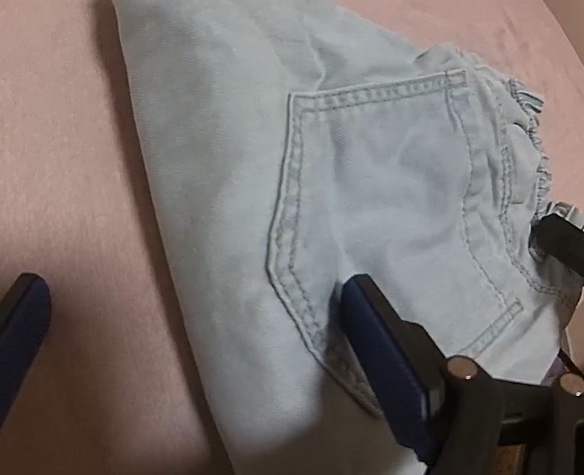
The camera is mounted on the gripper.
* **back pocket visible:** yes
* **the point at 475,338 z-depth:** 7 in
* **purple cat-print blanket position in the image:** not in this picture
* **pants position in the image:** 270,165
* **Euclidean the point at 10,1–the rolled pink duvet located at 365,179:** not in this picture
